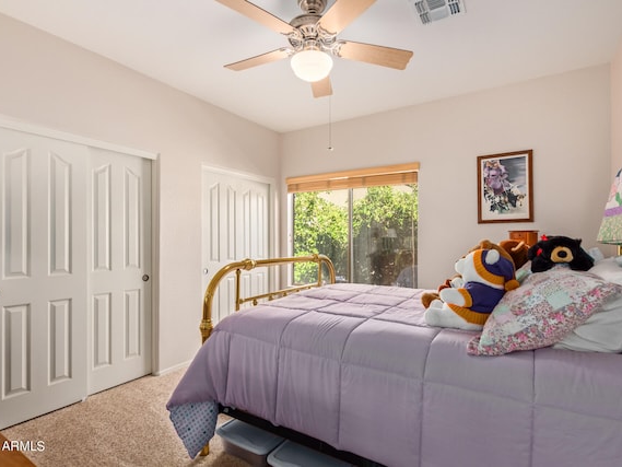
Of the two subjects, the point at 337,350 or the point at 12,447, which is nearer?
the point at 12,447

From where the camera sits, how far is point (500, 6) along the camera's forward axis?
1.97 m

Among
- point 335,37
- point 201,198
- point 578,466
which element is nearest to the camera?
point 578,466

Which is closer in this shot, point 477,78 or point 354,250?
point 477,78

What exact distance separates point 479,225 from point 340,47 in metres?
2.07

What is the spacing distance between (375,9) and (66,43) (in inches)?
85.2

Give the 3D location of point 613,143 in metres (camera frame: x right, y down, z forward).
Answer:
(2.33, -0.69, 2.57)

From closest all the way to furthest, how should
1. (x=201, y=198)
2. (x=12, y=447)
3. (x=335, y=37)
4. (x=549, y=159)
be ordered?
1. (x=12, y=447)
2. (x=335, y=37)
3. (x=549, y=159)
4. (x=201, y=198)

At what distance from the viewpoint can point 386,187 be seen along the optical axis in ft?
12.6

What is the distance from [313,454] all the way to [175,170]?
259cm

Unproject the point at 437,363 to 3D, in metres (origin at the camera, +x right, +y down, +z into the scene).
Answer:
(0.46, 0.47, 1.23)

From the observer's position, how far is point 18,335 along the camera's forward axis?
2.27 m

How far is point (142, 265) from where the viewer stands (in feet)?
9.88

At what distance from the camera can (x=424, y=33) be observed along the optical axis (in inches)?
89.2

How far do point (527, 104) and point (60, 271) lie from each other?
13.0 ft

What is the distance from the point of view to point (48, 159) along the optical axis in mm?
2413

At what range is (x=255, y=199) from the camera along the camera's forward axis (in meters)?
4.18

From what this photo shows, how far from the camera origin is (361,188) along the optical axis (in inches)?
156

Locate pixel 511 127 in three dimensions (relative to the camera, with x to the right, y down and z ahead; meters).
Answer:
(1.79, -0.95, 3.01)

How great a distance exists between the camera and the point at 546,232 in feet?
9.41

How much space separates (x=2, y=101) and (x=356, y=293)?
2574 millimetres

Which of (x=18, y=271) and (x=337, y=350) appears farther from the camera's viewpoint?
(x=18, y=271)

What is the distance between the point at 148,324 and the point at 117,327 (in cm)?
27
